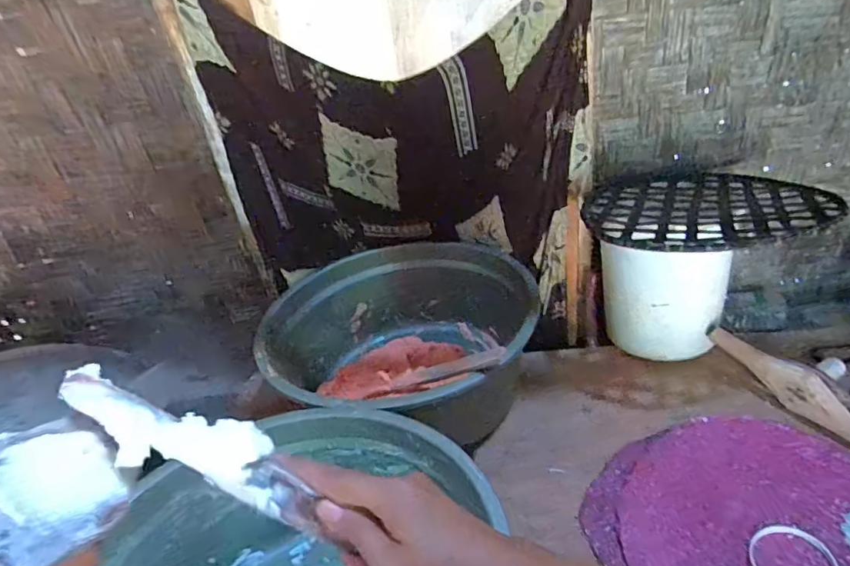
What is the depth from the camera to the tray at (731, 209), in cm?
80.0
